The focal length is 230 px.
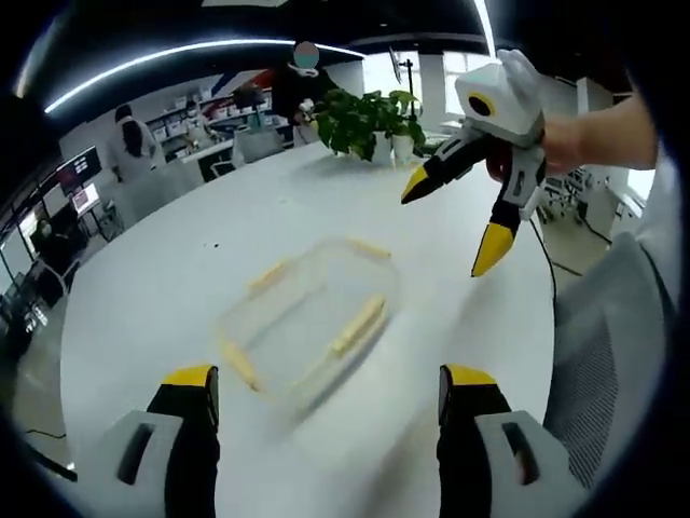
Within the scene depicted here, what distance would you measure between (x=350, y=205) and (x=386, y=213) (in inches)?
3.35

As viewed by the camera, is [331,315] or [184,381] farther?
[331,315]

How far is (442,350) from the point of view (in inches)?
8.53

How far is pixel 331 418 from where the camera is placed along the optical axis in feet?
0.570

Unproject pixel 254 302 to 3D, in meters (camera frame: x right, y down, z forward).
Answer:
(-0.117, 0.056, 0.296)

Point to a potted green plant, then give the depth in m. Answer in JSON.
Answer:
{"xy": [368, 119], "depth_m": 0.598}

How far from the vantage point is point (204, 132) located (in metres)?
3.620

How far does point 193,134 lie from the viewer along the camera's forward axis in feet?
11.468

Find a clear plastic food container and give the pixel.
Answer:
[307, 324]

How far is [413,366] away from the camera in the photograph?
208mm

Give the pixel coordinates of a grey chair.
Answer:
[604, 356]

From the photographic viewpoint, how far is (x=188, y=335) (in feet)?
0.835

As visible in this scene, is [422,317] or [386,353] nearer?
[386,353]

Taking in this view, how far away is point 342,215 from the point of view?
46.8 cm

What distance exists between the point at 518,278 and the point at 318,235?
0.353 meters

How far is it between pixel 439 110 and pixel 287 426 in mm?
5568

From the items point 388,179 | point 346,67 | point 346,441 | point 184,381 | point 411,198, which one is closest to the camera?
point 184,381

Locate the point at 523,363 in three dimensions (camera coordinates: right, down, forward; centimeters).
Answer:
(20.9, 11.5, 17.8)

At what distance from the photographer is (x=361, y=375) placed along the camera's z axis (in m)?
0.207

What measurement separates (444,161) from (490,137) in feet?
0.203

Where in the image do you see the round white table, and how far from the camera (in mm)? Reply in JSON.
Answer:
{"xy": [162, 291], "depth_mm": 327}
